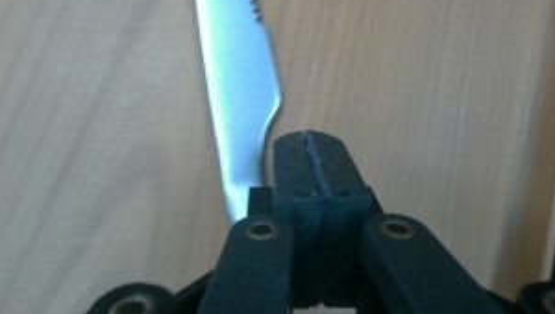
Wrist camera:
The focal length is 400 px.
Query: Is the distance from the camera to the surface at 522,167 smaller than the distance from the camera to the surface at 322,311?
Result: nope
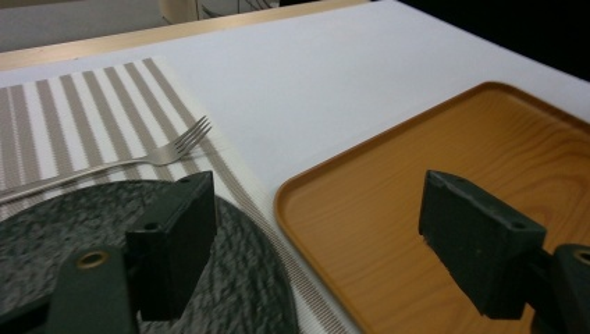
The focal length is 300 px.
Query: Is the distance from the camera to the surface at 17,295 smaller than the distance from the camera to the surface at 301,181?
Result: yep
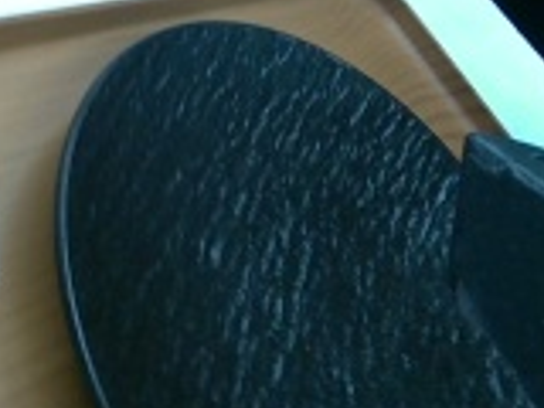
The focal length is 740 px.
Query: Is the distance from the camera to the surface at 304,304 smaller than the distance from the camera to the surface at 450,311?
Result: yep
